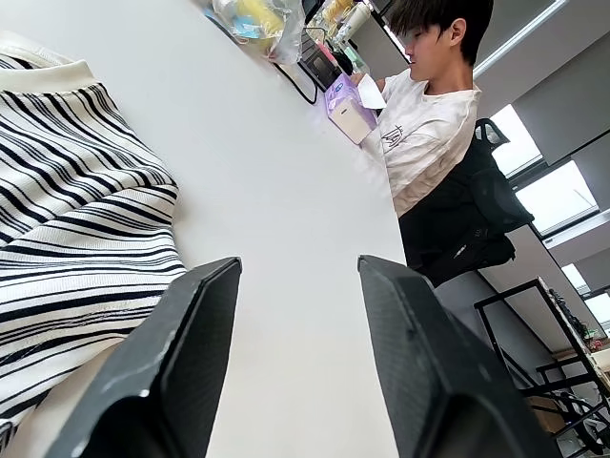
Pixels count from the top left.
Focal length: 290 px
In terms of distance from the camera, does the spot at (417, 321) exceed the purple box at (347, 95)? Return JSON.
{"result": false}

